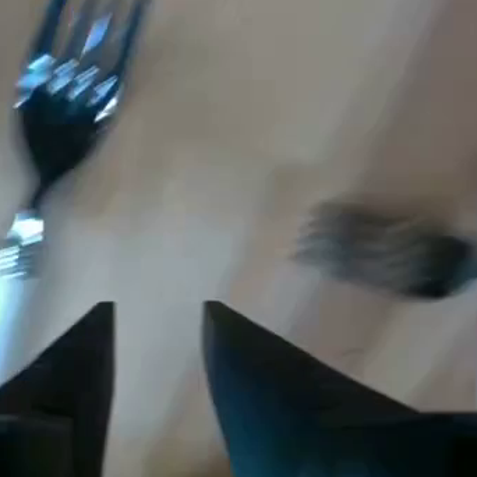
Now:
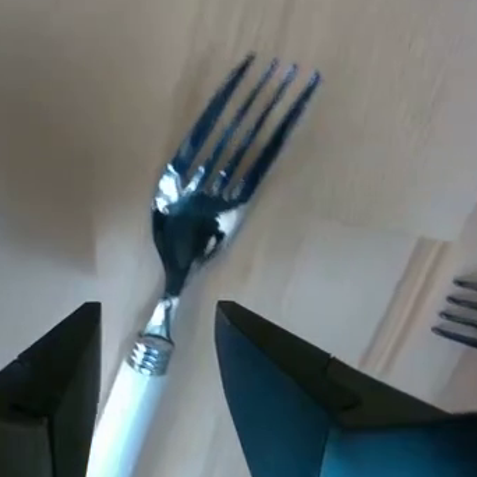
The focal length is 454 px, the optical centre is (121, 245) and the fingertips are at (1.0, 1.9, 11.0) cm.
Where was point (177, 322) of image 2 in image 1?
[46, 227]
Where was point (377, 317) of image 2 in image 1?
[239, 239]
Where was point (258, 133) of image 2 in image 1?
[110, 34]
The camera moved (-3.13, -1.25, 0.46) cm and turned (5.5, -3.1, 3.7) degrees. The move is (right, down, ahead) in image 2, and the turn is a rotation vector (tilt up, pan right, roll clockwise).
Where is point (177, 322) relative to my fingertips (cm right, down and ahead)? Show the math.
Same point in image 1: (46, 227)
Lens distortion: small
With the camera's turn undone = (46, 227) rotated by (-5.5, 3.1, -3.7) degrees = (71, 275)
Disparity in x = 71 - 177 = -106 px
Pixels from centre = 71 - 121 = -50 px
Depth = (focal length * move right - pixels from centre * move ahead) / disparity = (454 * (-3.13) - (-50) * 0.46) / (-106) = (-1421.02 - (-23)) / (-106) = -1398.02 / (-106) = 13.2 cm
Right of the camera = (x - centre x) * depth / focal length = (177 - 121) * 13.2 / 454 = 1.6 cm
Down from the camera = (y - centre y) * depth / focal length = (322 - 245) * 13.2 / 454 = 2.2 cm
Offset = (right, down, depth) - fingertips = (1.6, 2.2, 13.2) - (1.0, 1.9, 11.0) = (0.6, 0.3, 2.2) cm
Between the fingers? no
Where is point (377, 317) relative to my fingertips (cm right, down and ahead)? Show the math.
Same point in image 1: (239, 239)
Lens distortion: small
With the camera's turn undone = (239, 239) rotated by (-5.5, 3.1, -3.7) degrees = (267, 274)
Disparity in x = 267 - 377 = -110 px
Pixels from centre = 267 - 121 = 146 px
Depth = (focal length * move right - pixels from centre * move ahead) / disparity = (454 * (-3.13) - 146 * 0.46) / (-110) = (-1421.02 - 67.16) / (-110) = -1488.18 / (-110) = 13.5 cm
Right of the camera = (x - centre x) * depth / focal length = (377 - 121) * 13.5 / 454 = 7.6 cm
Down from the camera = (y - centre y) * depth / focal length = (317 - 245) * 13.5 / 454 = 2.1 cm
Offset = (right, down, depth) - fingertips = (7.6, 2.1, 13.5) - (1.0, 1.9, 11.0) = (6.6, 0.2, 2.5) cm
Between the fingers? no
